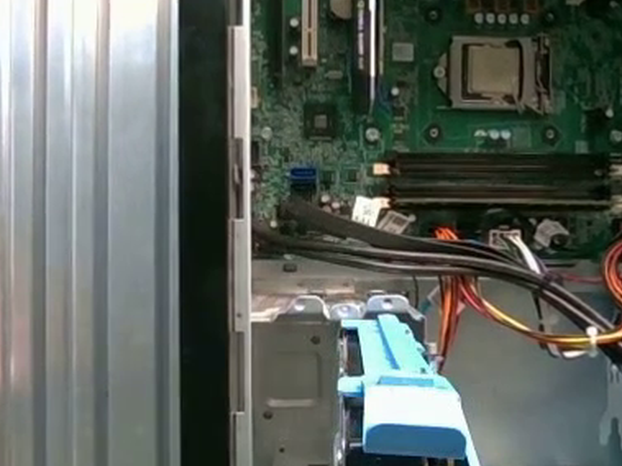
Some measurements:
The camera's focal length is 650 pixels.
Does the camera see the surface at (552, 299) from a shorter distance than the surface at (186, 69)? no
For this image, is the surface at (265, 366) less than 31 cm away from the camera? no
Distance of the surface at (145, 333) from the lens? 42.6 cm
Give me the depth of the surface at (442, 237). 36.7 cm
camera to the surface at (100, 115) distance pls 43.0 cm
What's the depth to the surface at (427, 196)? 39.3 cm
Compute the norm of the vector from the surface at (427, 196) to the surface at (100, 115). 21.6 cm
